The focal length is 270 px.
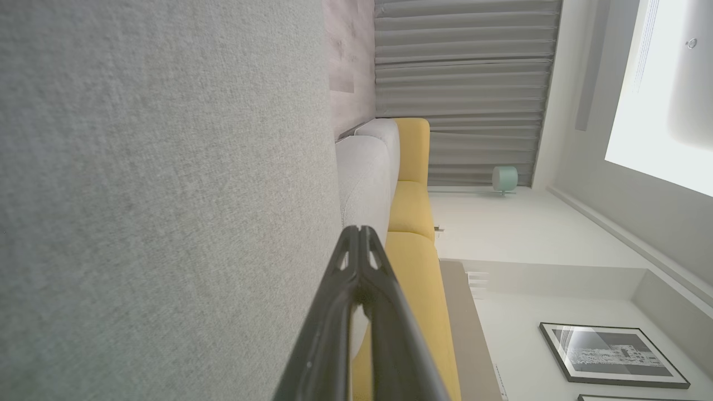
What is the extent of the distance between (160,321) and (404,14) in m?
3.738

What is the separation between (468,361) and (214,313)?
134.5cm

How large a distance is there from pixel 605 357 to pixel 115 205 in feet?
7.219

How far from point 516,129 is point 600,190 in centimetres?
110.9

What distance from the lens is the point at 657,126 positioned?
1.986 m

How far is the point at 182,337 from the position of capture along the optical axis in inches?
5.28

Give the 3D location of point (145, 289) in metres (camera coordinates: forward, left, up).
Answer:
(0.115, 0.091, -0.033)

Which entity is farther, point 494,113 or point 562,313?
point 494,113

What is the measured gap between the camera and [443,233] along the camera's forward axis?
7.917ft

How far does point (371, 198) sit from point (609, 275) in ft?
6.761

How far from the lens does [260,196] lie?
19.1 cm

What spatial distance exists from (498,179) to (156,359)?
11.557 ft

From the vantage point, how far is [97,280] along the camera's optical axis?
0.320 feet

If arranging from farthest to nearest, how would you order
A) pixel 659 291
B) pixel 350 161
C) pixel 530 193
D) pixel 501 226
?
pixel 530 193, pixel 501 226, pixel 659 291, pixel 350 161

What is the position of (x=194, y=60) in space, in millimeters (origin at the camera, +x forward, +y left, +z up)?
(133, 81, 76)

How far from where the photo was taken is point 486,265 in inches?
78.65

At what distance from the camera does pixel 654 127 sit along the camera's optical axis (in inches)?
79.38

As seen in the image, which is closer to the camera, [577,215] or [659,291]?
[659,291]

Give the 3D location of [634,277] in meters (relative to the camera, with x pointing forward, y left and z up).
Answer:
(1.853, -1.983, -0.461)

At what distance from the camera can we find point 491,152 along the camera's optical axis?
338.8 cm

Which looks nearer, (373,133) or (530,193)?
(373,133)

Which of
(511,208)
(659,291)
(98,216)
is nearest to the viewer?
(98,216)

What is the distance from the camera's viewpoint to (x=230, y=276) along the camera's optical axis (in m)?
0.164
